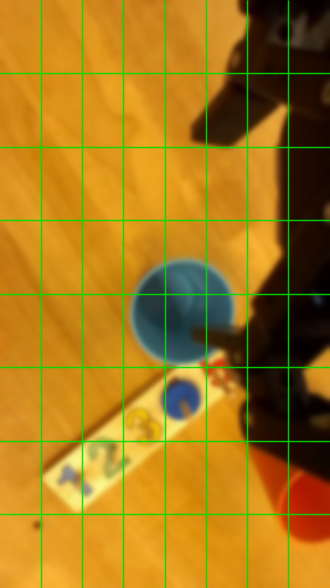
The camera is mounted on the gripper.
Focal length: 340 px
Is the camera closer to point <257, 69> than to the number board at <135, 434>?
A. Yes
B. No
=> A. Yes
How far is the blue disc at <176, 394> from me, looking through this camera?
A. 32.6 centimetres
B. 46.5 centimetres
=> A. 32.6 centimetres
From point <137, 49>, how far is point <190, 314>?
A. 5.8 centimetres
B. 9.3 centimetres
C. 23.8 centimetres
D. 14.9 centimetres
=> C. 23.8 centimetres
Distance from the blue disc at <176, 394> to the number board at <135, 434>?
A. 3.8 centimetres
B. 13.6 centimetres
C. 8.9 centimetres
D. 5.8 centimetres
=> D. 5.8 centimetres
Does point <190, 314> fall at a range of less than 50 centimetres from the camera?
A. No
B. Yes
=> B. Yes
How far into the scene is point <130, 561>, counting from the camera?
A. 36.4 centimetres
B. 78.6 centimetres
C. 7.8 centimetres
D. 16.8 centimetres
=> A. 36.4 centimetres
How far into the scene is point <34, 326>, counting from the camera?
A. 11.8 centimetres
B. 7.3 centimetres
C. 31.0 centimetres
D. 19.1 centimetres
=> C. 31.0 centimetres
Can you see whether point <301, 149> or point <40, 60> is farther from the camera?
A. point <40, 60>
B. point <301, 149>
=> A. point <40, 60>
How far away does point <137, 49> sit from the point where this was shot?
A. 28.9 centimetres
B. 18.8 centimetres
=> A. 28.9 centimetres
